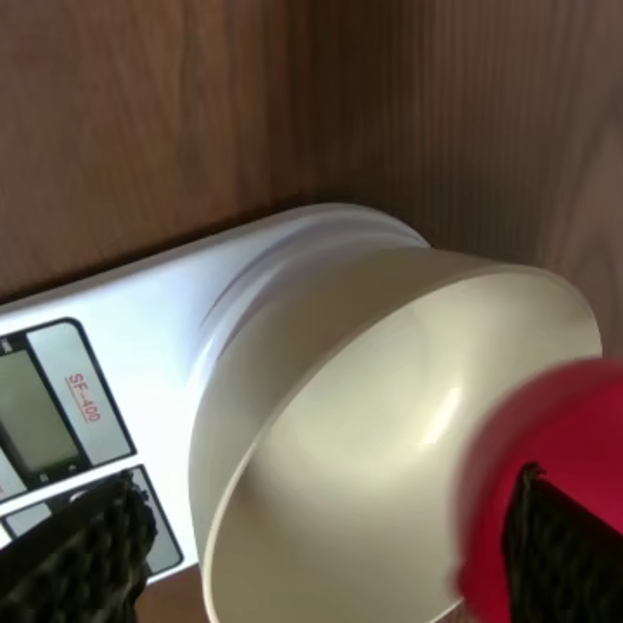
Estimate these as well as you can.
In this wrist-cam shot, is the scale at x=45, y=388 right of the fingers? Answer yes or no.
No.
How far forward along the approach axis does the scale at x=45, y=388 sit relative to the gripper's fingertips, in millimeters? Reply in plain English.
Projected onto the approach axis, the distance from the fingertips to the scale at x=45, y=388 comes to 93 mm.
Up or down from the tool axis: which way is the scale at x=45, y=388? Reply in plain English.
To aim directly at the scale at x=45, y=388, the end effector must shift, in its own frame, down.
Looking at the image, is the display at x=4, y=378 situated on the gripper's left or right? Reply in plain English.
To line up with the display at x=4, y=378, the gripper must shift left.
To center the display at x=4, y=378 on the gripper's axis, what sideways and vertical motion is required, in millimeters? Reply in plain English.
Aligning the claw with the display at x=4, y=378 in the gripper's frame takes 109 mm left and 30 mm down.
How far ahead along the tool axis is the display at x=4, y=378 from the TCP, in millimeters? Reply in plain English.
The gripper's remaining advance to be level with the display at x=4, y=378 is 88 mm.
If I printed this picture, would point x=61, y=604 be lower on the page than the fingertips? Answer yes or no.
Yes.
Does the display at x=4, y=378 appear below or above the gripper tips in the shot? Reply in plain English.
In the shot, the display at x=4, y=378 is above the gripper tips.
